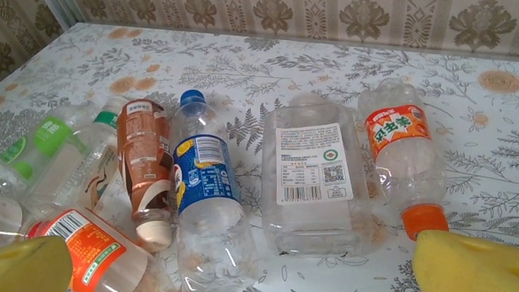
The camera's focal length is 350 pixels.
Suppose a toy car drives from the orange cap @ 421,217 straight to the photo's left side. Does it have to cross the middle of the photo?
yes
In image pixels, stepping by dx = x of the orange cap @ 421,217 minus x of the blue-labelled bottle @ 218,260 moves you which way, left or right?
right
